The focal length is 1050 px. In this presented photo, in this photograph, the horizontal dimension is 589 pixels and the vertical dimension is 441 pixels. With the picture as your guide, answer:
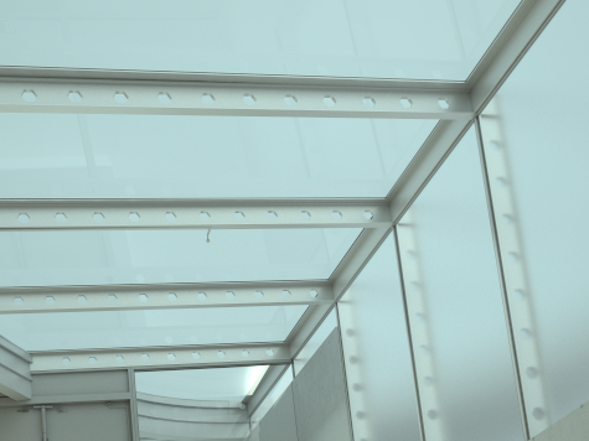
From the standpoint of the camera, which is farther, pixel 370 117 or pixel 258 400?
pixel 258 400

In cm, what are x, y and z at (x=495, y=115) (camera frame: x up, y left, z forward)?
(71, -145, 814)

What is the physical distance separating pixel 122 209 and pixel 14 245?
113cm

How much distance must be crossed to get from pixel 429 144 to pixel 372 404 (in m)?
2.52

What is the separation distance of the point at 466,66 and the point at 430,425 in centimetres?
279

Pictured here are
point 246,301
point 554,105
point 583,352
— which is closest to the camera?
point 583,352

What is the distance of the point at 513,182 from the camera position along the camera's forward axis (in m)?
7.77

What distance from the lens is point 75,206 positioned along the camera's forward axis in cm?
908

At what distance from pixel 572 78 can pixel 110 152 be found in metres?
3.43

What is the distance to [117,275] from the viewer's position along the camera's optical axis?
1044cm

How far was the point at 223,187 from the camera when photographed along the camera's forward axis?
30.4 feet

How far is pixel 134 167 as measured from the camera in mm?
8739

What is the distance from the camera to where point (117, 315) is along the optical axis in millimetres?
11305

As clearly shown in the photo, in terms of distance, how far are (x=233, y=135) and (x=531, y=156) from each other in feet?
7.57

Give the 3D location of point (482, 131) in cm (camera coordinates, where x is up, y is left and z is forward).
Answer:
(62, -140, 831)

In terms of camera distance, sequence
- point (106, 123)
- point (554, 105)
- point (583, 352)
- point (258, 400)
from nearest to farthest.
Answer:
point (583, 352)
point (554, 105)
point (106, 123)
point (258, 400)

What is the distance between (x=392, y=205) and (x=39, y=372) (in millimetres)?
4539

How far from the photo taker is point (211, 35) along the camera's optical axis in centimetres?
747

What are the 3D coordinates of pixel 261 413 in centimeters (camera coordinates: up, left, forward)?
(-220, 40, 1231)

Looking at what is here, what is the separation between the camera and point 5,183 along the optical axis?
8.65m

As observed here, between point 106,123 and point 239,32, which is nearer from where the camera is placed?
point 239,32

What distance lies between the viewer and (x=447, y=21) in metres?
7.76

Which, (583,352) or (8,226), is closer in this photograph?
(583,352)
